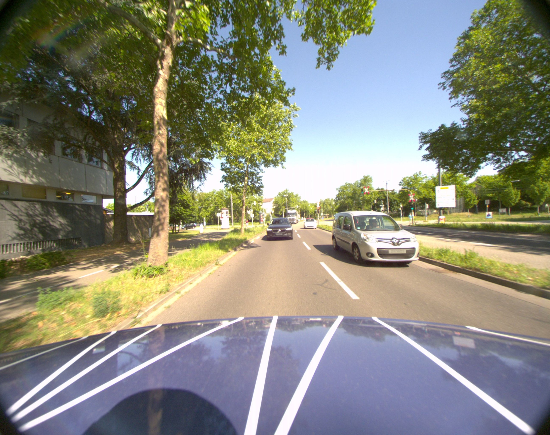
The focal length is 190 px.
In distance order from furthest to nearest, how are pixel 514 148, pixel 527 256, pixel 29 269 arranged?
pixel 514 148 > pixel 527 256 > pixel 29 269

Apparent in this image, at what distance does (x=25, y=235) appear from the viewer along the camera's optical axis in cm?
1011

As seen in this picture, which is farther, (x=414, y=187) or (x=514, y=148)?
(x=414, y=187)

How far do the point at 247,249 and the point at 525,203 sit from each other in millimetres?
96344

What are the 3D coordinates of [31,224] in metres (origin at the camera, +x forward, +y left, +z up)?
(10.35, 13.12, -0.27)

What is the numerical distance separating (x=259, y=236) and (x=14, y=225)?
46.9ft

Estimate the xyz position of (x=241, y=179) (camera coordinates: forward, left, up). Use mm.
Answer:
(16910, 3002, 3485)

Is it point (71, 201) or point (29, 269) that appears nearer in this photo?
point (29, 269)

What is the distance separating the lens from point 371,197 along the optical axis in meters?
62.2

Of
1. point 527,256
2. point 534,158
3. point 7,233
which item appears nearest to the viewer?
point 527,256

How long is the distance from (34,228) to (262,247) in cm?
1248

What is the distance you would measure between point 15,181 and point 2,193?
0.88m

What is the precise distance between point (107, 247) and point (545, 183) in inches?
2964

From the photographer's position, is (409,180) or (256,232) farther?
(409,180)

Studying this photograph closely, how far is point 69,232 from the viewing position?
12.2 m

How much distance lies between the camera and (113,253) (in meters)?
10.5

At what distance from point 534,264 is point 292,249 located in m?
8.70

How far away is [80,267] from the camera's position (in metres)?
7.49

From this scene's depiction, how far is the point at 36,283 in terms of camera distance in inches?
224

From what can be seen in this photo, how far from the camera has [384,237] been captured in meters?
6.86

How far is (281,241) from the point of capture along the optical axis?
13957mm

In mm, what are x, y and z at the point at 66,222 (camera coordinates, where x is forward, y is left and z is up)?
(12063, 13094, -145)

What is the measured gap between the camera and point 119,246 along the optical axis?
40.7 ft
